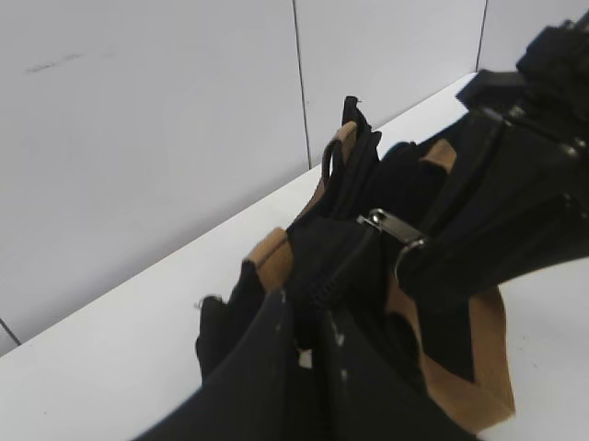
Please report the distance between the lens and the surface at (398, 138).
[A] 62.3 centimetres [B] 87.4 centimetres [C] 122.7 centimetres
[A] 62.3 centimetres
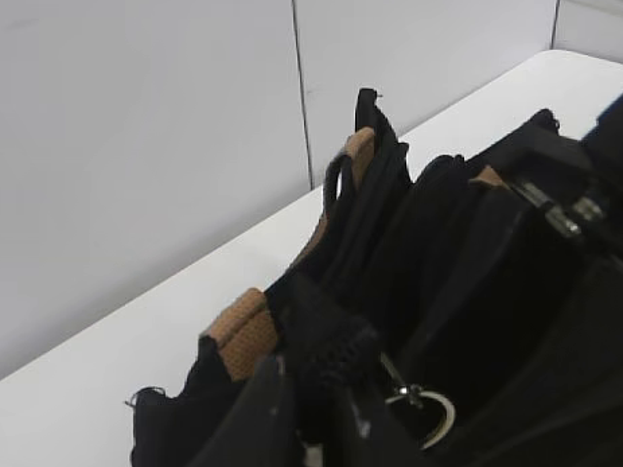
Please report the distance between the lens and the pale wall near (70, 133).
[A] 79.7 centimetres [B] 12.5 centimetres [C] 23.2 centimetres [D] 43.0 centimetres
[D] 43.0 centimetres
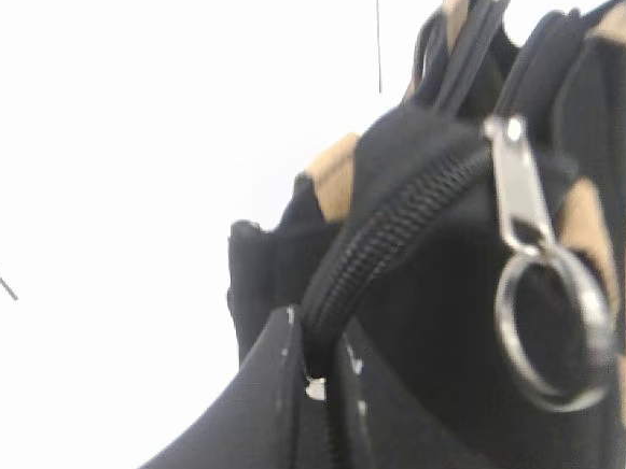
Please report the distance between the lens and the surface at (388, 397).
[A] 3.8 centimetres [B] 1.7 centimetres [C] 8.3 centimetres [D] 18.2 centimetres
[C] 8.3 centimetres
